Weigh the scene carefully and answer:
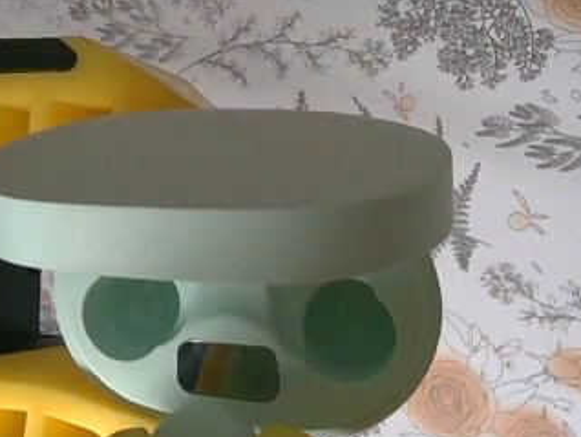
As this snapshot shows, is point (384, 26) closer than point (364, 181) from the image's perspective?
No

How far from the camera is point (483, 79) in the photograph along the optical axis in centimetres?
33.1

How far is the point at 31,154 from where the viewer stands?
90 mm

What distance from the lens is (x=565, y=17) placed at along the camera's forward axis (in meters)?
0.314

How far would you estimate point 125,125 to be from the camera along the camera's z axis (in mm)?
97

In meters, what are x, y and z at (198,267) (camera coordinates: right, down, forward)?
(-0.009, 0.005, 0.071)

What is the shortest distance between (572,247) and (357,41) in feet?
0.448

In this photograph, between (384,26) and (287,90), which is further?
(287,90)

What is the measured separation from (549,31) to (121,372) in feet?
0.881

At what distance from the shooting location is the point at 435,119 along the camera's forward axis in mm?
342

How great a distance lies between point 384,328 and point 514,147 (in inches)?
9.58

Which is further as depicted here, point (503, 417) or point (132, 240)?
point (503, 417)

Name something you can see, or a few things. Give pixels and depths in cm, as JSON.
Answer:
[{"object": "case", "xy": [234, 209], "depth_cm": 6.9}]

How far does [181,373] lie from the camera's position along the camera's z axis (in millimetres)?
107

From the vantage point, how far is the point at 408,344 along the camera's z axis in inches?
4.07

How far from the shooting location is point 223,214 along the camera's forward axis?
0.069m

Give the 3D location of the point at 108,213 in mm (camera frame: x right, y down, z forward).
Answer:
(-19, -1, 72)

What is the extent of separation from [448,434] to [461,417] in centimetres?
1.1
